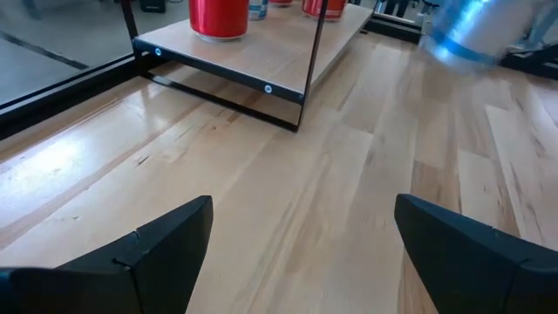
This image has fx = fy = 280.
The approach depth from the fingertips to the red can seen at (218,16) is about 23.6 cm.
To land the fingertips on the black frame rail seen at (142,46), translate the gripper 16.0 cm to the left, 6.6 cm up and 22.7 cm forward.
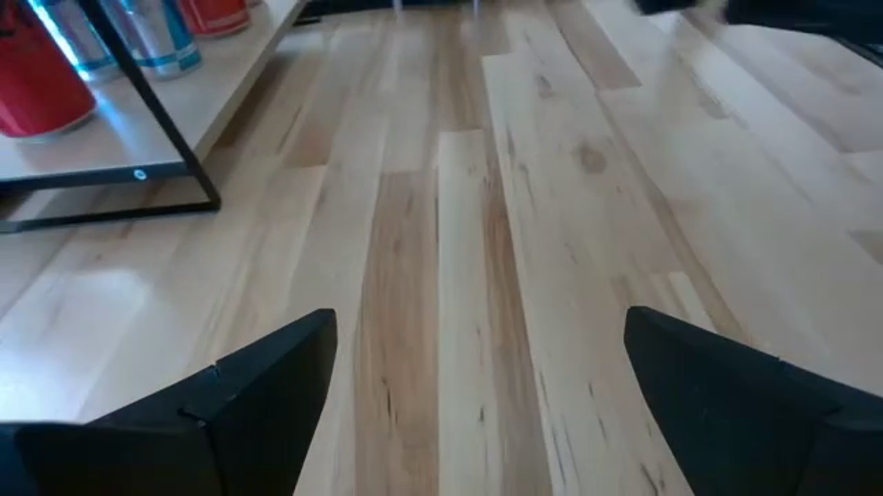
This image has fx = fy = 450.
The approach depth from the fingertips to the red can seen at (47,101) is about 23.8 cm.
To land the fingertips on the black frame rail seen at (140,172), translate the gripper 21.3 cm to the left, 0.4 cm up and 19.7 cm forward.
